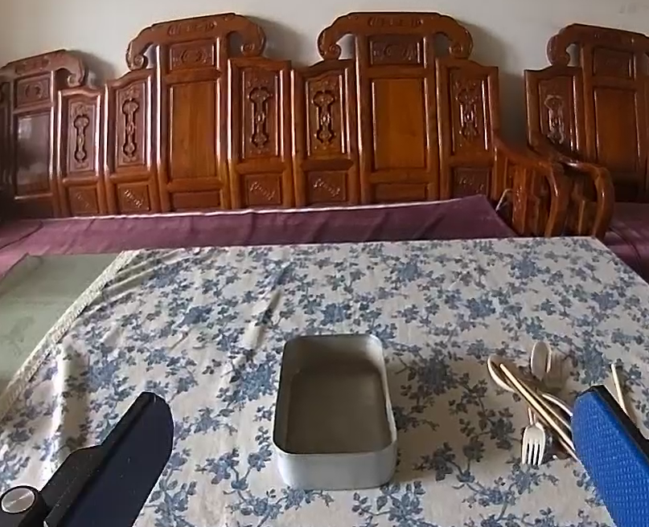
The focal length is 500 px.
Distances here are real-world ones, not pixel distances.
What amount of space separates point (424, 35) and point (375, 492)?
4.896ft

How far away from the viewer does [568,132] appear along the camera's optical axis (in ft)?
5.12

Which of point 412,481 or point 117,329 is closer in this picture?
point 412,481

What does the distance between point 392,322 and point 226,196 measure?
1086mm

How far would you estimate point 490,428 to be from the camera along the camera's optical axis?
524mm

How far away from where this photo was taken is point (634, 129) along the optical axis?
152.3cm

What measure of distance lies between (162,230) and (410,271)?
918mm

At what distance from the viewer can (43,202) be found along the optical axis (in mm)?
1732

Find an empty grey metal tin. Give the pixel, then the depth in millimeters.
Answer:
(335,414), 569 millimeters

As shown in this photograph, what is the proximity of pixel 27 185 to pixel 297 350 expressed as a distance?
1679 millimetres

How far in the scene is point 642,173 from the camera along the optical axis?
60.78 inches

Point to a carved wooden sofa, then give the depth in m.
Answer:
(293, 159), 1.645 m

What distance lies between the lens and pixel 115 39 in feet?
5.33

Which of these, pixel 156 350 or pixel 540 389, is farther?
pixel 156 350

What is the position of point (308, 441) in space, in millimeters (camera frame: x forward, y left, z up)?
(530, 21, -199)

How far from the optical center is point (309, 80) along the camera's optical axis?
1601 millimetres

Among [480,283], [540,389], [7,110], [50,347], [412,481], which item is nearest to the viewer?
[412,481]

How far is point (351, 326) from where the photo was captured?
2.445 ft

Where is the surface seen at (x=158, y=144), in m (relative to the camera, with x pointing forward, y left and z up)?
(1.670, 0.602, 0.422)
